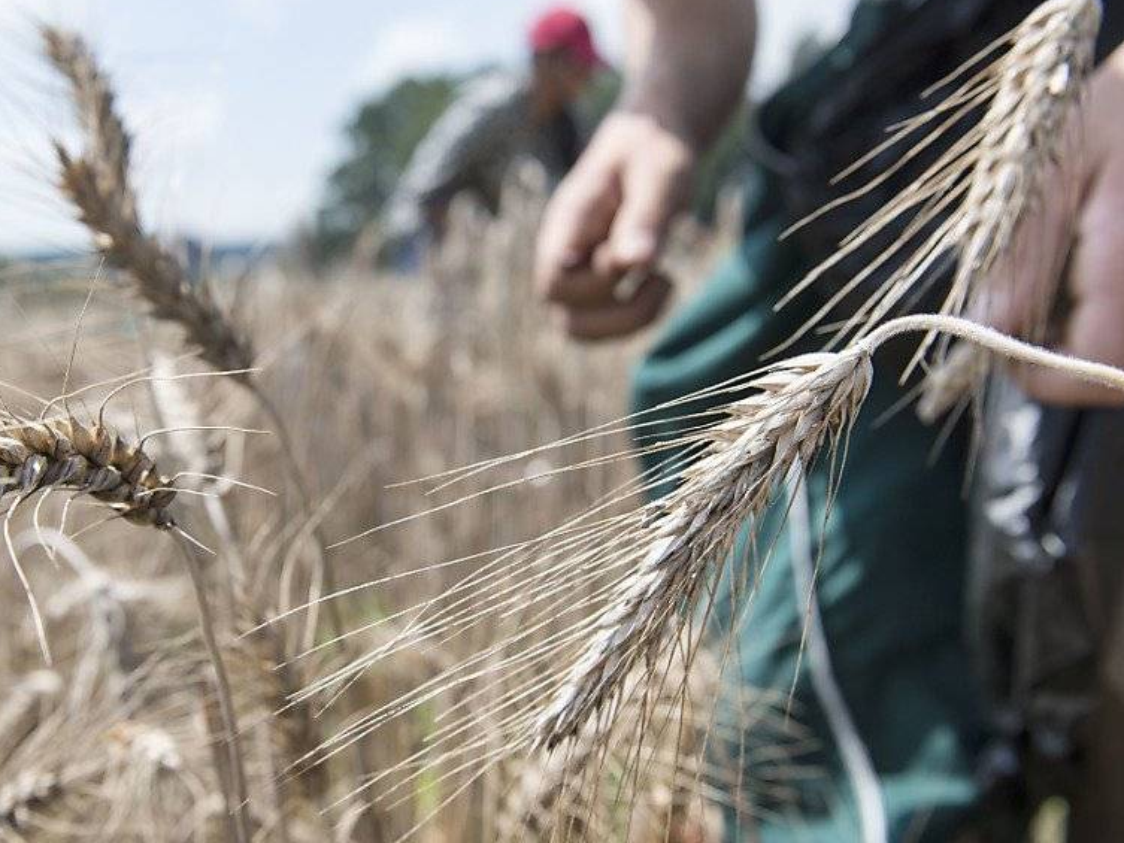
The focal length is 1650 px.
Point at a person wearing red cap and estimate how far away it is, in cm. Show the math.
Position in the image: (499, 132)
Endpoints: (390, 242), (591, 35)
Size in pixels = sqrt((591 - 390)**2 + (242 - 35)**2) = 289 px
Actual size ~ 85.0 cm
Depth = focal length * actual size / size in pixels = 1650 * 85.0 / 289 = 485.3 cm
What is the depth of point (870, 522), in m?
1.902
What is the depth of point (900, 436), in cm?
191.7
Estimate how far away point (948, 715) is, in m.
1.895
